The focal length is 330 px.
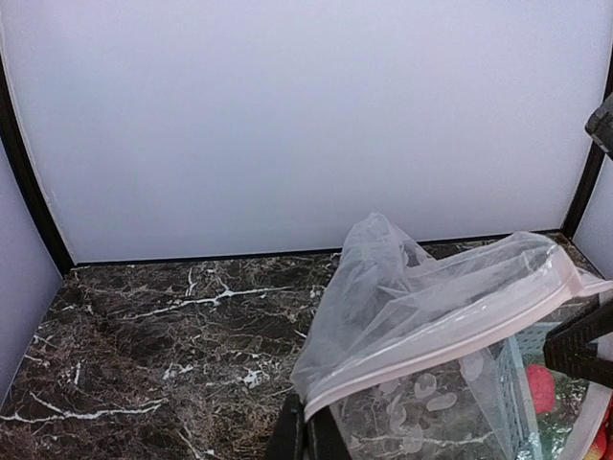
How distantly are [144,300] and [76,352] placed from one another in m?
0.148

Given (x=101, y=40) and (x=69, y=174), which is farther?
(x=69, y=174)

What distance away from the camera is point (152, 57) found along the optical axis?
414mm

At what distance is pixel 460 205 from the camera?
0.591 metres

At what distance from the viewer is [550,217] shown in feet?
2.051

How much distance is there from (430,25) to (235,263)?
1.697ft

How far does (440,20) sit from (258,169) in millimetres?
384

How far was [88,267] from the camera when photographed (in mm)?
571

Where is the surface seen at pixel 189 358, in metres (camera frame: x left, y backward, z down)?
(0.150, -0.412, 0.175)

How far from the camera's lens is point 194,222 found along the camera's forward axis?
57.6cm

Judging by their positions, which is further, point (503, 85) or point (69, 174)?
point (69, 174)

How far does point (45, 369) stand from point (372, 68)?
2.250 ft

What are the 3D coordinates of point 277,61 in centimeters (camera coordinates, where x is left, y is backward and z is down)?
(3.1, -43.6, -24.7)

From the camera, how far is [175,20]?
0.387 metres

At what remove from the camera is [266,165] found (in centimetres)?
52.7

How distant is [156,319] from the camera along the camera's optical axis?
470mm

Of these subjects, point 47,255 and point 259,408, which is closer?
point 259,408

